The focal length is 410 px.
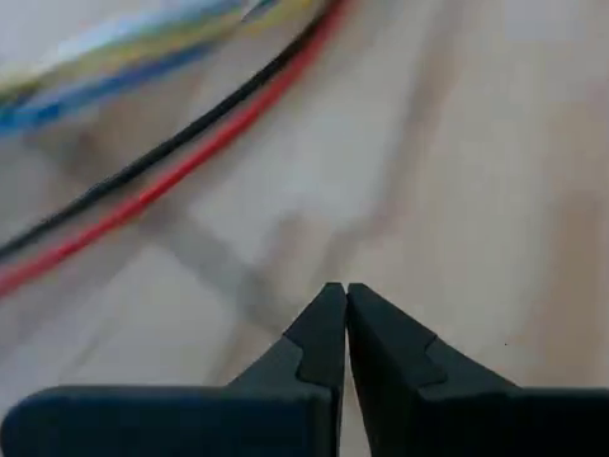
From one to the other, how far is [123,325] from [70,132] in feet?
0.23

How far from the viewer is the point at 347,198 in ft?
0.48

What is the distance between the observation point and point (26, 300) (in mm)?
126

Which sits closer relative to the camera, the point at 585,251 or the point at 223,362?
the point at 223,362

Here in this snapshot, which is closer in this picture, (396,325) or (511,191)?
(396,325)

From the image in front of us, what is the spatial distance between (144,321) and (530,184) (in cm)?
14.8

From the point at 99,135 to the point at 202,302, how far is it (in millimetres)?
68

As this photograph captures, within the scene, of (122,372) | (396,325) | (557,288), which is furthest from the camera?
(557,288)

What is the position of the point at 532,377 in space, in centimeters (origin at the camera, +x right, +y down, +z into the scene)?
(7.8, 5.1, 13.9)

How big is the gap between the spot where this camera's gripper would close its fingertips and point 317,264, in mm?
32

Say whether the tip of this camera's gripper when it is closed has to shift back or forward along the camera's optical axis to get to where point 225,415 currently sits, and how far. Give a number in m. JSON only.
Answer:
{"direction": "back", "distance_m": 0.074}

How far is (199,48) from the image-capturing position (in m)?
0.15

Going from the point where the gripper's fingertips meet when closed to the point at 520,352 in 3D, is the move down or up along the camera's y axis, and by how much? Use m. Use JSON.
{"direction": "down", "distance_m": 0.023}

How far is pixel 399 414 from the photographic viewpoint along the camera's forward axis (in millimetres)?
63

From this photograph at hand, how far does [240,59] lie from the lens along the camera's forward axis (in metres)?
0.15

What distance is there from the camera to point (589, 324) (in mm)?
146

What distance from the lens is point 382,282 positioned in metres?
0.14

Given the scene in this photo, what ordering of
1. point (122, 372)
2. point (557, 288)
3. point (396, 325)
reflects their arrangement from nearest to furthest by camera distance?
point (396, 325), point (122, 372), point (557, 288)

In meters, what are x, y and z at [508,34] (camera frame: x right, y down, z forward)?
(0.086, -0.082, 0.173)

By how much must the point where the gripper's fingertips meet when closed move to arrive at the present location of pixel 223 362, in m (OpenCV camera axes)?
(-0.036, 0.022, 0.019)

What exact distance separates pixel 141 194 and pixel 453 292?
4.41 inches

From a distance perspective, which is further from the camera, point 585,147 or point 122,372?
point 585,147

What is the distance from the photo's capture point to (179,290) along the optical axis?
0.433ft

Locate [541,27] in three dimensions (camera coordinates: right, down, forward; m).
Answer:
(0.102, -0.087, 0.176)

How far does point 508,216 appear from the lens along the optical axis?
0.500ft

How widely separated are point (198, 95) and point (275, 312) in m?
0.08

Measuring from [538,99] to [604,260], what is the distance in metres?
0.07
